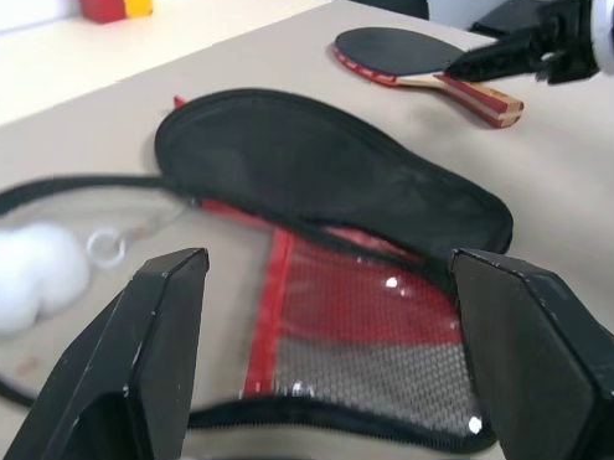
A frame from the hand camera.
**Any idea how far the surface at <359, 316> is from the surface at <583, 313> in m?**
0.207

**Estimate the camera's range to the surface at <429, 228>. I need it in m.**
0.340

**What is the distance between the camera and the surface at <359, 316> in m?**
0.276

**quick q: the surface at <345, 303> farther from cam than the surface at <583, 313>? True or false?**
true

